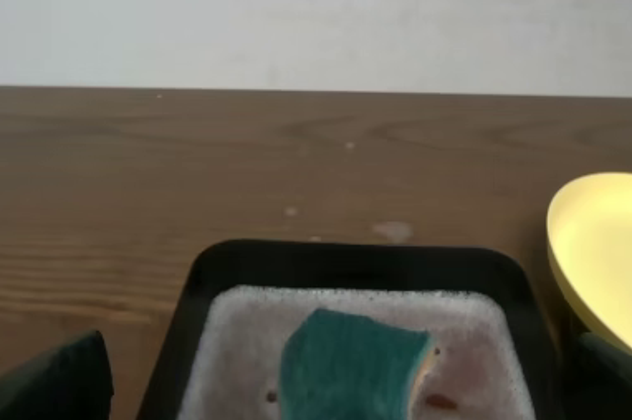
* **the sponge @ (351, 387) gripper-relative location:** right 0.3 inches, down 4.9 inches, forward 4.2 inches
